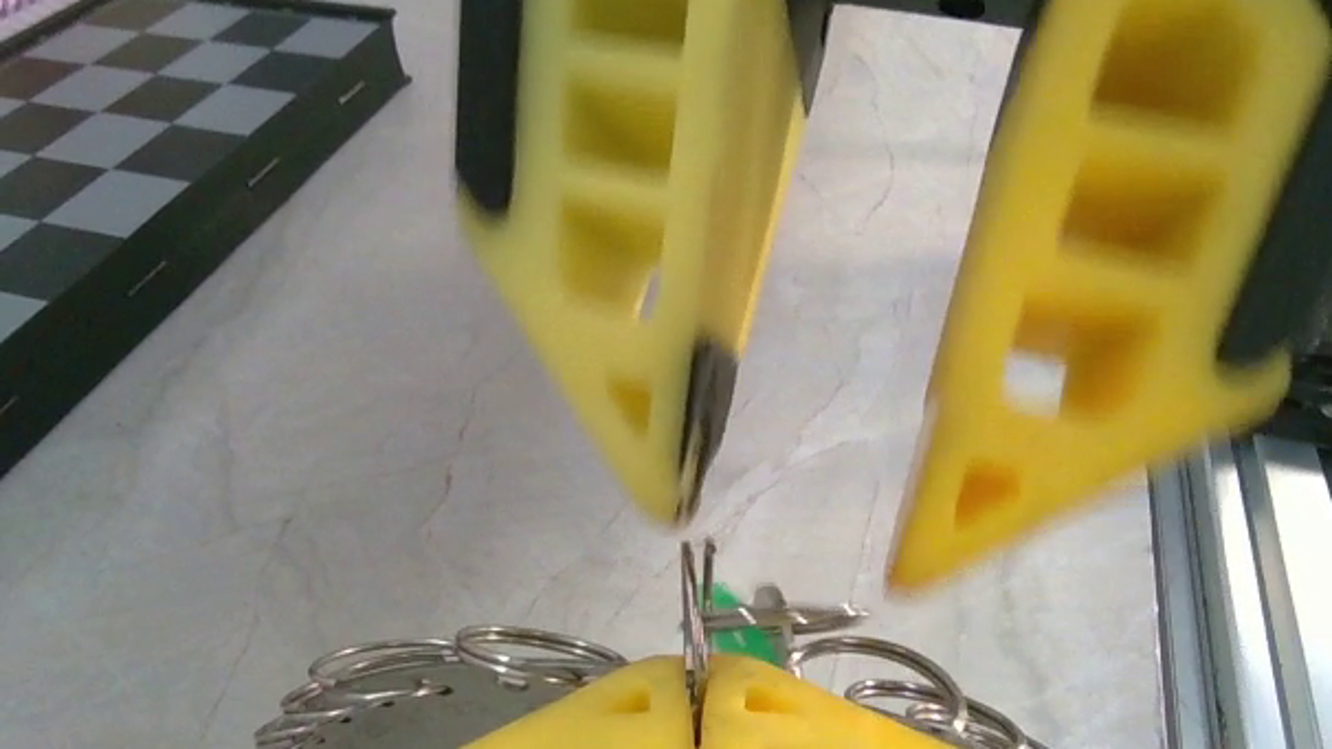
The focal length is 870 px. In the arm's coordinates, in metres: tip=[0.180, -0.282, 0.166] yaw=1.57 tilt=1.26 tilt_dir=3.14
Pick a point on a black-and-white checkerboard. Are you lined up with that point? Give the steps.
Black-and-white checkerboard: at (139, 95)
Going straight down, the gripper lands: below the picture
Offset right in the picture ≈ -0.264 m
Offset up in the picture ≈ 0.352 m
Picture right, in the arm's axes = (cos(yaw), sin(yaw)) = (cos(1.57), sin(1.57)) = (0.001, 1.000)
Picture up, in the arm's axes = (-sin(yaw), cos(yaw)) = (-1.000, 0.001)
Move = offset right × picture right + offset up × picture up = -0.264 × (0.001, 1.000) + 0.352 × (-1.000, 0.001) = (-0.352, -0.264) m
Target = tip + move = (0.180, -0.282) + (-0.352, -0.264) = (-0.172, -0.546) m
Length of the move = √((-0.352)² + (-0.264)²) = 0.440 m
Lined up (within 0.02 m)? 0.440 ≥ 0.02, so no
